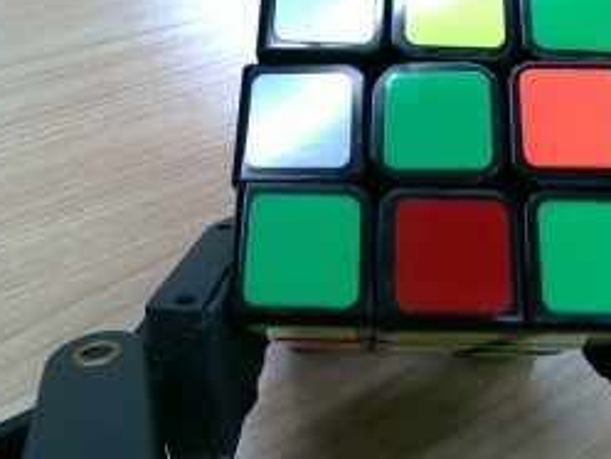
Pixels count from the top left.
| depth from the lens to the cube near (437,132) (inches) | 2.5 |
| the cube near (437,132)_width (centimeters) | 1.6 |
